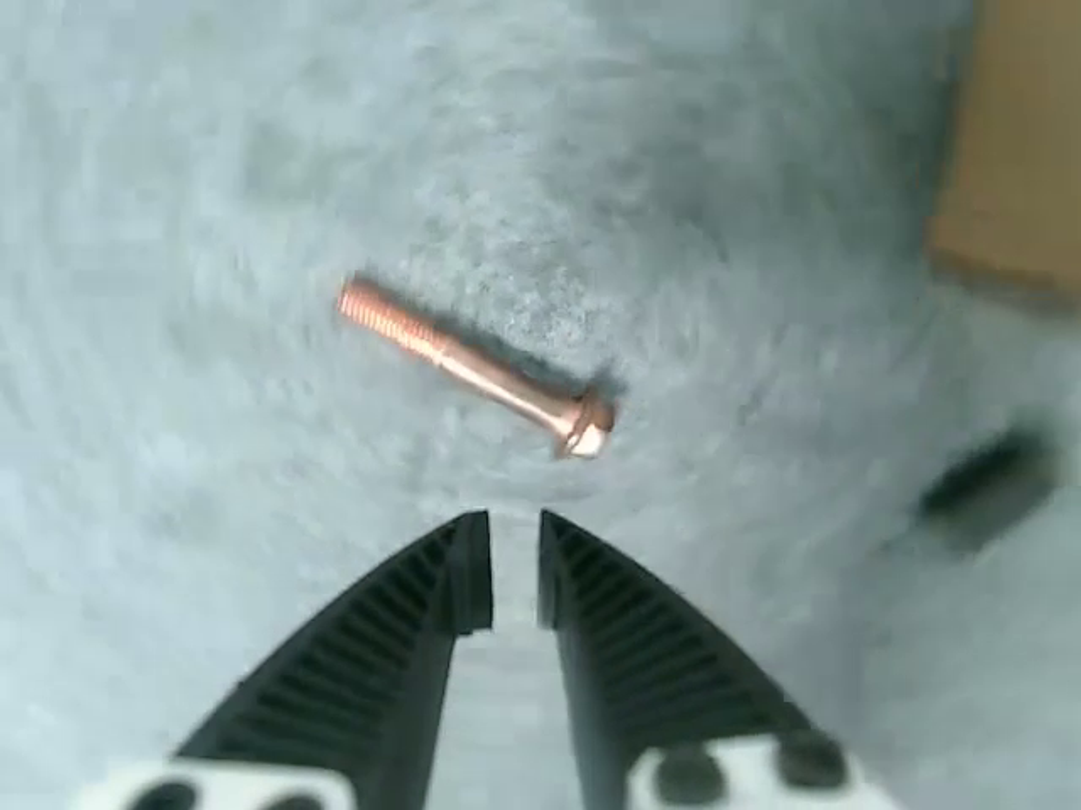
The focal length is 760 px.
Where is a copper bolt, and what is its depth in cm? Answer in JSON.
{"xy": [472, 370], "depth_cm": 19.6}
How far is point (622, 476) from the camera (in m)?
0.210
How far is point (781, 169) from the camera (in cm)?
18.4
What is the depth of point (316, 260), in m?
0.188
